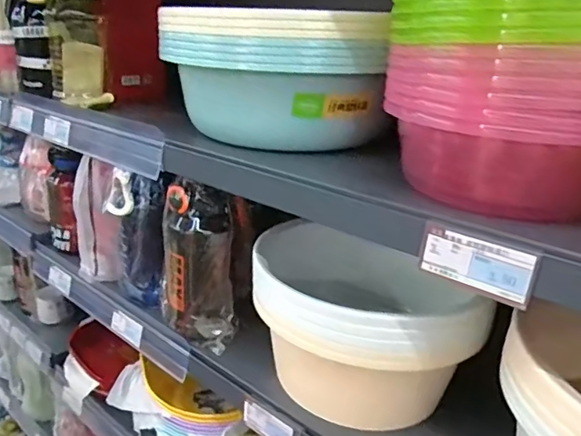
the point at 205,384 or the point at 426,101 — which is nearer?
the point at 426,101

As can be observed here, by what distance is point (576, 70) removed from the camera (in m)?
0.374

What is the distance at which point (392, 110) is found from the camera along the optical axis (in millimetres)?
455

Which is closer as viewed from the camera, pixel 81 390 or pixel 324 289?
pixel 324 289

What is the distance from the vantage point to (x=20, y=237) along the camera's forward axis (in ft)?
3.684

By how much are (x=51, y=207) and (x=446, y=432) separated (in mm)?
771

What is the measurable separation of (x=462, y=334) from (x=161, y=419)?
49.9cm

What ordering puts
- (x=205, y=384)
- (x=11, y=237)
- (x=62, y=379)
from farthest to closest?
(x=11, y=237) → (x=62, y=379) → (x=205, y=384)

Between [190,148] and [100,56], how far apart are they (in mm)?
269

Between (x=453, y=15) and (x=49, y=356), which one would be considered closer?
(x=453, y=15)

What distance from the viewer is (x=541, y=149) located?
1.341 feet

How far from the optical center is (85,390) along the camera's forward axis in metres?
0.930

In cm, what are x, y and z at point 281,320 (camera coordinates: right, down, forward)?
(-1.0, 10.6, 53.9)

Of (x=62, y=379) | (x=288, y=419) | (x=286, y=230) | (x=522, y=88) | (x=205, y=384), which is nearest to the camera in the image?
(x=522, y=88)

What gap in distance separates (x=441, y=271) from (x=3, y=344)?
1.363 meters

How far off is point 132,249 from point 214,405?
32.2cm

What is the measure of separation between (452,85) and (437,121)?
28 millimetres

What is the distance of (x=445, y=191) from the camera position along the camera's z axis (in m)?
0.463

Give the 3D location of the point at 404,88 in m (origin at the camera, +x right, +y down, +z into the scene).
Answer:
(0.092, -0.105, 0.441)

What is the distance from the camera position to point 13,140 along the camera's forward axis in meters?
1.040

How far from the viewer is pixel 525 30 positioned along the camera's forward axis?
0.390 metres

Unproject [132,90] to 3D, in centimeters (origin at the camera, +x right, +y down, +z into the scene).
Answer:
(-27.9, -22.5, 90.7)

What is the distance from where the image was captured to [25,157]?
3.148 ft
